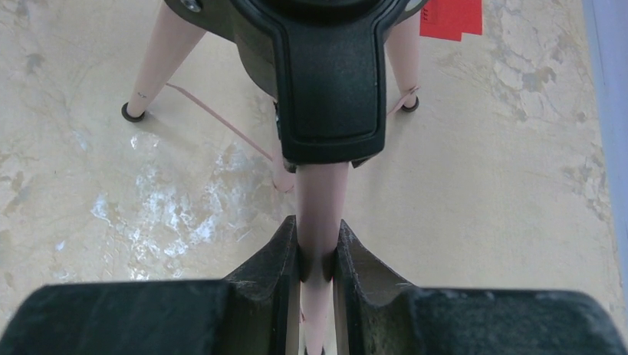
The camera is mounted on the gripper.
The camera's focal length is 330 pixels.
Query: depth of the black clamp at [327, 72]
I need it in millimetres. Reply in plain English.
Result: The camera is separated from the black clamp at [327, 72] by 78mm.
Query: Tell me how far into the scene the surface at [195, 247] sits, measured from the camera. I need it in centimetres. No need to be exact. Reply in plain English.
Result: From where the picture was taken, the surface at [195, 247] is about 32cm away.
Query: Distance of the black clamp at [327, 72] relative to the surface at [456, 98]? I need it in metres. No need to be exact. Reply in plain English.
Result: From the surface at [456, 98] to the black clamp at [327, 72] it is 0.35m.
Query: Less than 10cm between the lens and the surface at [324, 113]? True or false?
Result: true
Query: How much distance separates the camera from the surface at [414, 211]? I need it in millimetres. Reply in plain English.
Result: The camera sees the surface at [414, 211] at a depth of 355mm.
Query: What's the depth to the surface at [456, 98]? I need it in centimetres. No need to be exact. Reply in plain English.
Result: Seen from the camera, the surface at [456, 98] lies at a depth of 38cm.
